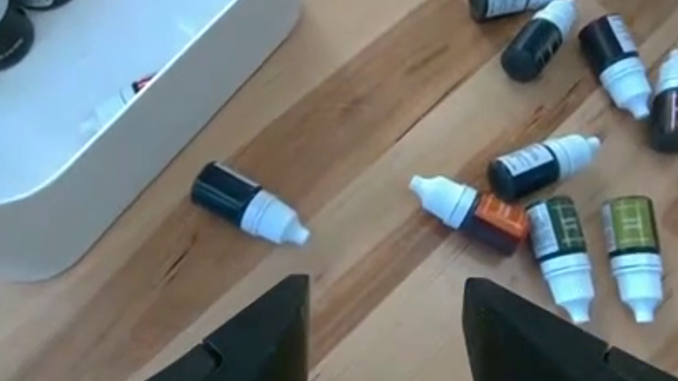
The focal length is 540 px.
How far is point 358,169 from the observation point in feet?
0.767

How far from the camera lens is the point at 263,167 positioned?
0.763 ft

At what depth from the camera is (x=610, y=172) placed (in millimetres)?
238

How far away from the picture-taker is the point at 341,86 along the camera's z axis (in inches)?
9.80

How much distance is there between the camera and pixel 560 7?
25.2cm

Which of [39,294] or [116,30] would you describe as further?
[116,30]

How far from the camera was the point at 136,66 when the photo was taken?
0.801 ft

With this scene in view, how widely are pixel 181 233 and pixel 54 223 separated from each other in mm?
51

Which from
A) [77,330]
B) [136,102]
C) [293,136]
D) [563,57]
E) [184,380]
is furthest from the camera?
[563,57]

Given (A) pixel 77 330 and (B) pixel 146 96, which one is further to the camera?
(A) pixel 77 330

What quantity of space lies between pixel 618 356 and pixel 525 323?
1.4 centimetres

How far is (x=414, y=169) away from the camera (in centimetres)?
23.5

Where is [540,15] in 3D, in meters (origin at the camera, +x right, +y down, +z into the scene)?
(0.093, -0.081, 0.251)

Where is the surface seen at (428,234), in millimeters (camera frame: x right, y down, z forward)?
(37, 19, 224)

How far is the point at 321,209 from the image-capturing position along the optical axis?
22.7 centimetres

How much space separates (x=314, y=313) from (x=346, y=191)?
53mm

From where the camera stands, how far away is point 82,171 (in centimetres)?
17.5

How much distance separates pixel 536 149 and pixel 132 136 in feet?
0.516

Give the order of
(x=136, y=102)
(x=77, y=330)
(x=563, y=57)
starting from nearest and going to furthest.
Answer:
(x=136, y=102) → (x=77, y=330) → (x=563, y=57)

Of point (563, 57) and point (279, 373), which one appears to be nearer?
point (279, 373)

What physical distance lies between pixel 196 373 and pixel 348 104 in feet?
0.630

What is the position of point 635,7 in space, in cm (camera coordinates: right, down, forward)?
(15.0, -9.2, 27.2)

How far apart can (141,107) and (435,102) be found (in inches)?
5.07
